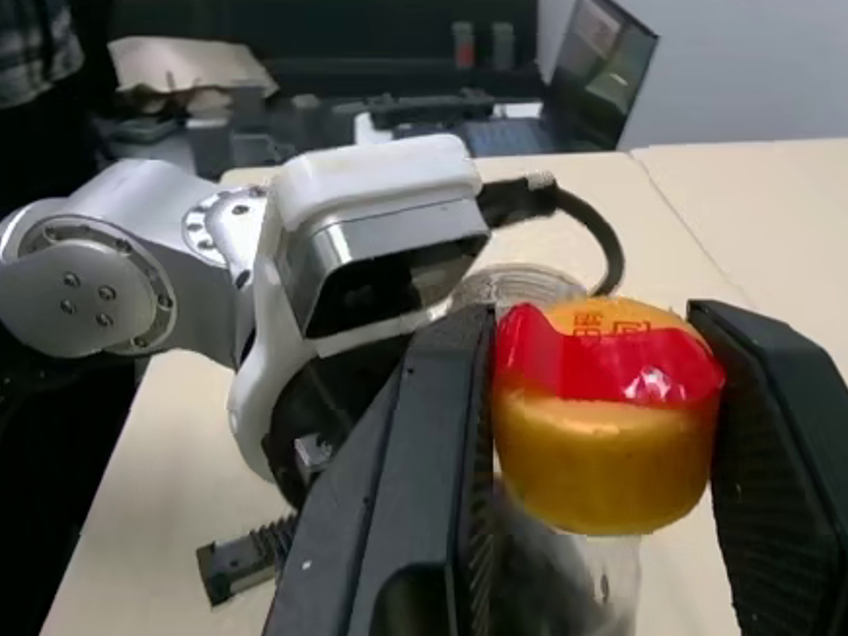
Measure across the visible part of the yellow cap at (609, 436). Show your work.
Physical size ~ 2.8 cm
Edges: (609, 299), (609, 533)
Size in the image = 533 - 299 = 234 px
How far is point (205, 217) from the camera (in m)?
0.257
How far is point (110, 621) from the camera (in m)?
0.309
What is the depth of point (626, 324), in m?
0.091
